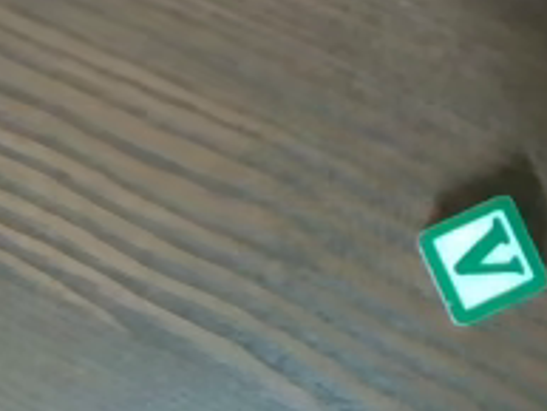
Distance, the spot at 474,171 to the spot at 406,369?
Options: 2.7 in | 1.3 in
2.7 in
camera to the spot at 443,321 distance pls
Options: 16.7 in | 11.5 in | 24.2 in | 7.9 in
11.5 in
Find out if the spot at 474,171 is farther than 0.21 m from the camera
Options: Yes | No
Yes
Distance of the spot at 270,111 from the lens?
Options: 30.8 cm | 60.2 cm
30.8 cm
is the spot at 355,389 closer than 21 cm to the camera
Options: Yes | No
No
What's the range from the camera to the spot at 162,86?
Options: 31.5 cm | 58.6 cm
31.5 cm
